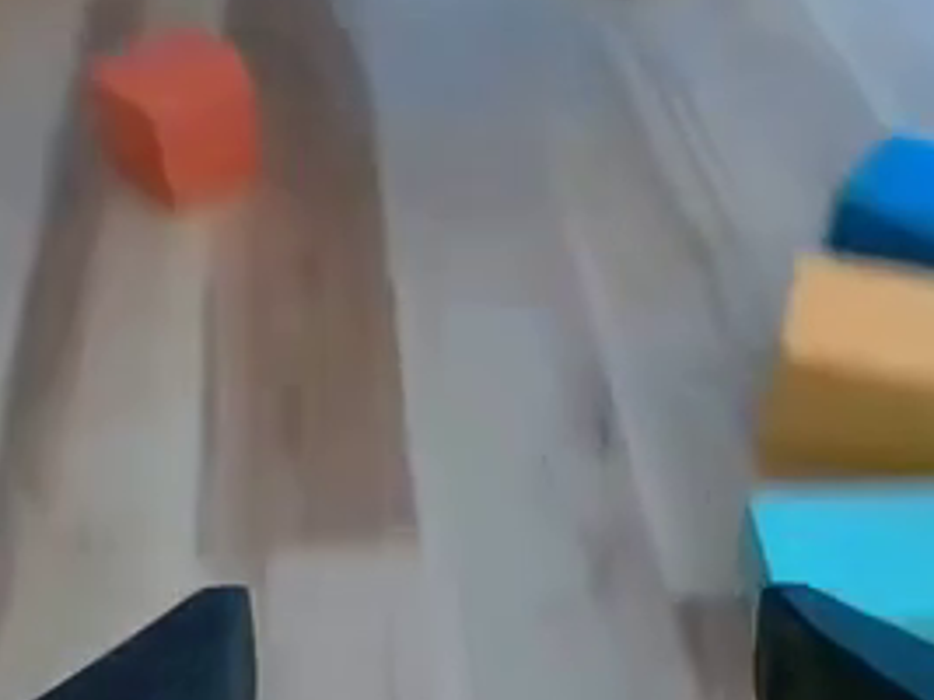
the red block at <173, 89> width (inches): 1.6
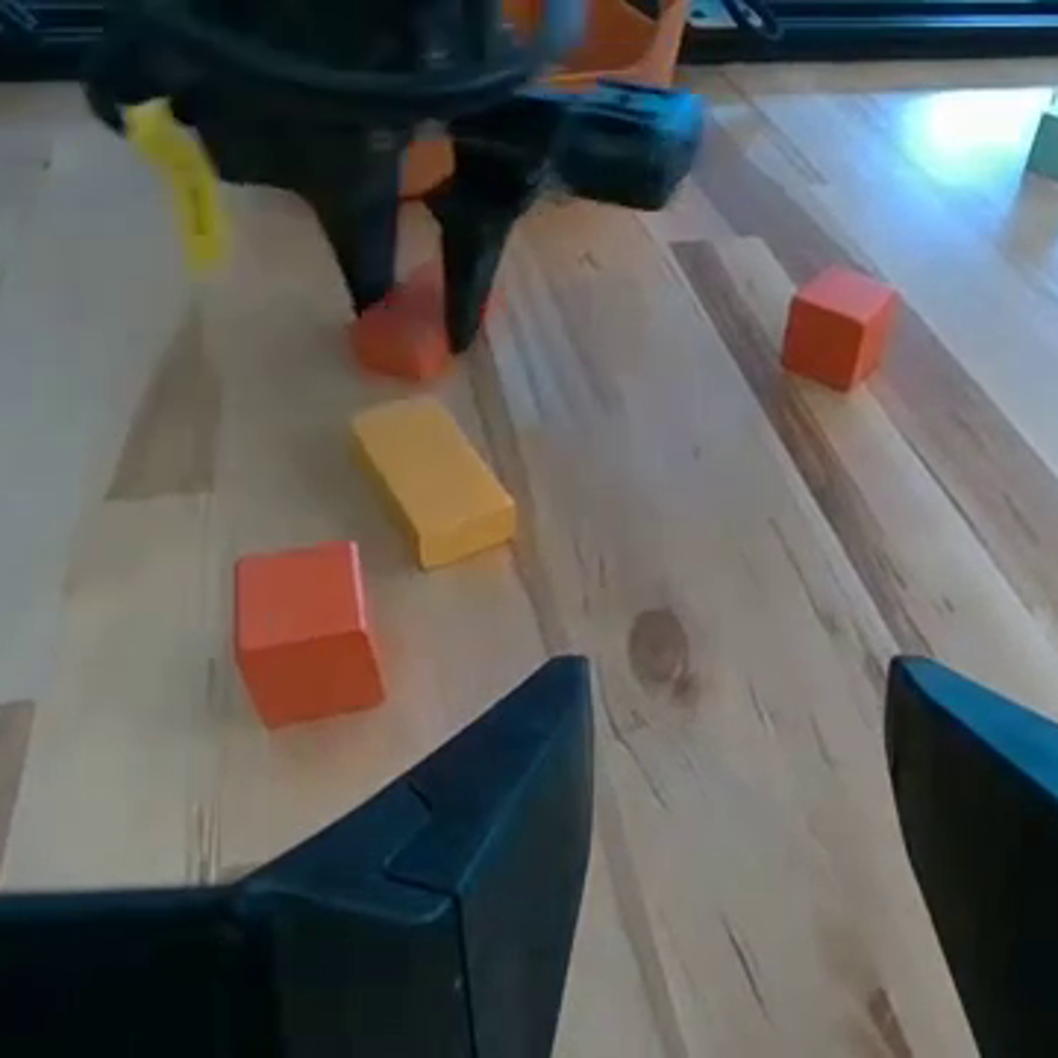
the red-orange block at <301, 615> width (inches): 1.1
